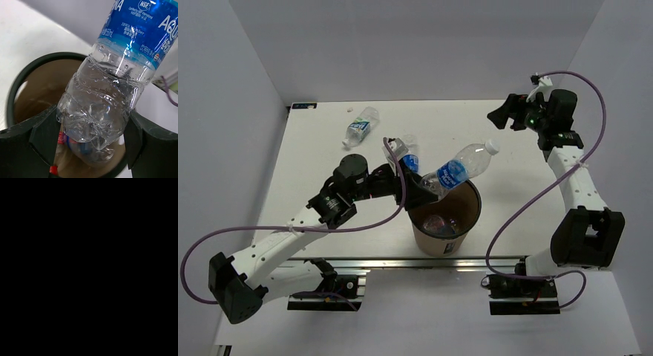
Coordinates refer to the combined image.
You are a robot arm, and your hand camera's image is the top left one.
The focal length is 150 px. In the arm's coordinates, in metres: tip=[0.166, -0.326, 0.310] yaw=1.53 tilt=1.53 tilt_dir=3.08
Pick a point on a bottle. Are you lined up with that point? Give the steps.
Bottle: at (103, 96)
Spot straight below the gripper: (91, 106)
Gap right in the image ≈ -0.007 m (measured parallel to the ground, though from here the point appears right of the landing spot)
Gap up in the image ≈ -0.011 m (measured parallel to the ground, though from here the point appears above the landing spot)
Image right, in the arm's axes = (cos(yaw), sin(yaw)) = (cos(1.53), sin(1.53)) = (0.041, 0.999)
Image up, in the arm's axes = (-sin(yaw), cos(yaw)) = (-0.999, 0.041)
Move = gap right × image right + gap up × image up = -0.007 × (0.041, 0.999) + (-0.011) × (-0.999, 0.041) = (0.011, -0.007) m
Target = tip + move = (0.166, -0.326) + (0.011, -0.007) = (0.177, -0.333) m
Length of the move = √(0.011² + (-0.007)²) = 0.013 m
Lined up (within 0.02 m)? 0.013 < 0.02, so yes
